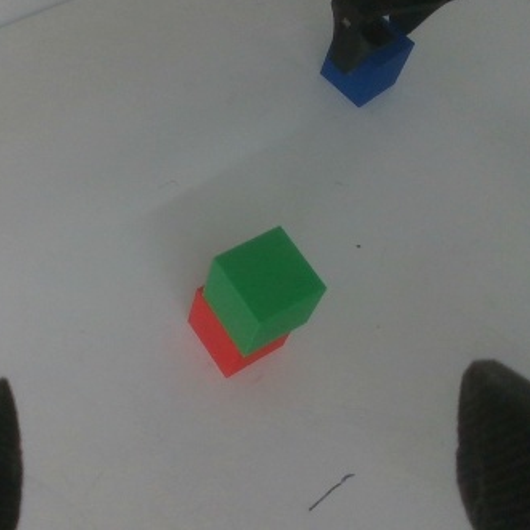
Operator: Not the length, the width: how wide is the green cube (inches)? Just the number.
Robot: 2.7
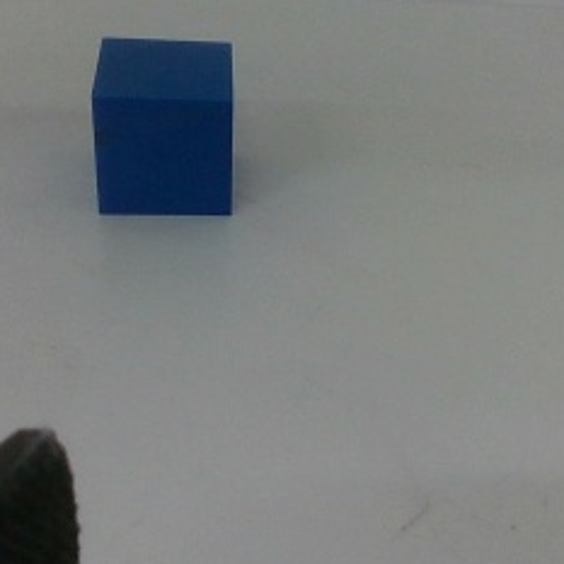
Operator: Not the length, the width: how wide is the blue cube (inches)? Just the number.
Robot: 2.0
